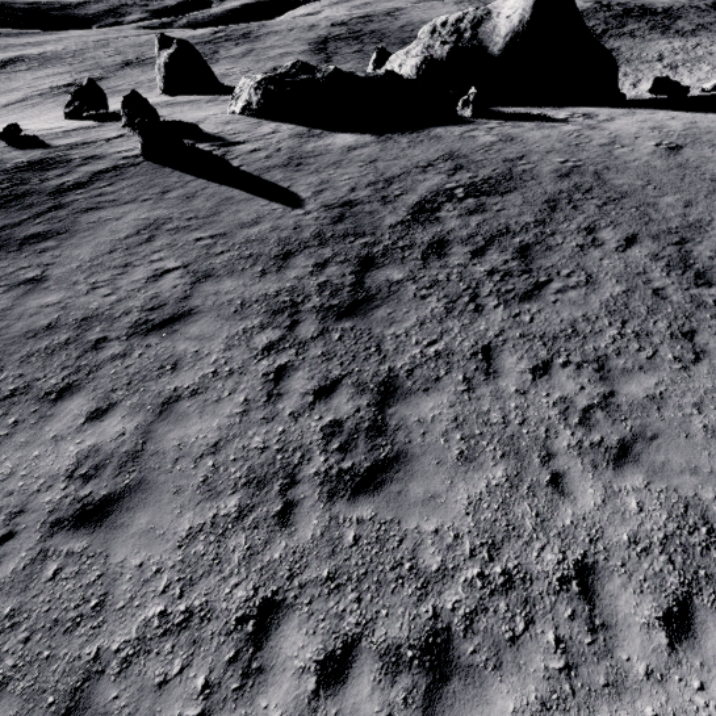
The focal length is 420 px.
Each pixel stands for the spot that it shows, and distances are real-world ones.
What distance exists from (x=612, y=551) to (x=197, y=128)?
21474 millimetres

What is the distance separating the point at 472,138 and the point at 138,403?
15706 mm

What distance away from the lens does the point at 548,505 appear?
6.20 meters

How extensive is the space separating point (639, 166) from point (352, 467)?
48.3 feet

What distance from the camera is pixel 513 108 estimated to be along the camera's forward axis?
22.2m

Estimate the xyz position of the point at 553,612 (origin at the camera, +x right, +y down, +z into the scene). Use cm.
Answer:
(241, 312, 527)

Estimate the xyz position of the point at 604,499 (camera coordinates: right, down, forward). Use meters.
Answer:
(3.63, 2.07, 6.20)

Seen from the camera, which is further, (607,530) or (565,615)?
(607,530)

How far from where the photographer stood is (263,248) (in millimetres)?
11288

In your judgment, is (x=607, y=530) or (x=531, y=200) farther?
(x=531, y=200)

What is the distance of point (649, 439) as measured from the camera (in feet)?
22.5

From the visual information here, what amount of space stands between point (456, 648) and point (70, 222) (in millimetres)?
14369

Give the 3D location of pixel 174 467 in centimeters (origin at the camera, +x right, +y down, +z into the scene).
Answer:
(-299, 176, 699)

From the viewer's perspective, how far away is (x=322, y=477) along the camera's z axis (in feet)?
22.0

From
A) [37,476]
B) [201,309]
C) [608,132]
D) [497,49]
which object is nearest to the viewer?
[37,476]

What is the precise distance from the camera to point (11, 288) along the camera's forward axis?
411 inches

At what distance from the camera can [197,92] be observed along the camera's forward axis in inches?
1445

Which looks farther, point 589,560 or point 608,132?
point 608,132

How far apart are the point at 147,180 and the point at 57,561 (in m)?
12.6

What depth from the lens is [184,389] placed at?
809 centimetres

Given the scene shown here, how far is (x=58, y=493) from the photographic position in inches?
267

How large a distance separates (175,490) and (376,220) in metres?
8.89

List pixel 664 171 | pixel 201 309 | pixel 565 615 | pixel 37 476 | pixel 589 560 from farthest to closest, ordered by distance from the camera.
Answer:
pixel 664 171
pixel 201 309
pixel 37 476
pixel 589 560
pixel 565 615
